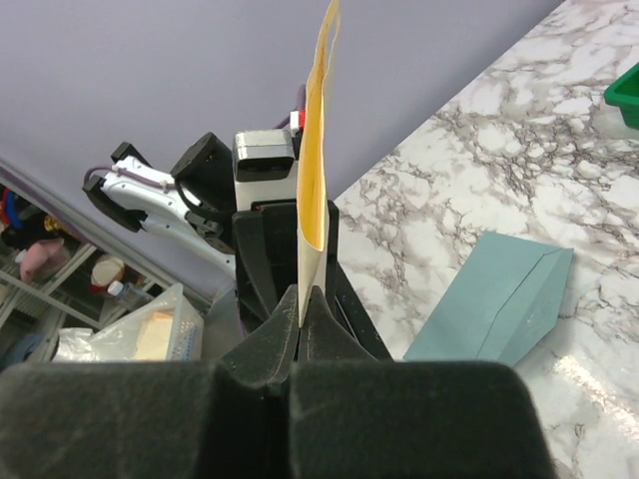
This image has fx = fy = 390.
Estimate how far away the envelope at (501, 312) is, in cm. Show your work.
Actual size ≈ 13.7 cm
Edges: (453, 281), (540, 338)
Apparent size = √((540 − 453)² + (338 − 281)²) = 104 px
Depth = focal length × actual size / apparent size = 390 × 13.7 / 104 = 51.4 cm
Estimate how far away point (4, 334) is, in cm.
248.3
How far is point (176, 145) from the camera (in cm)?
74.9
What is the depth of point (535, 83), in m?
0.695
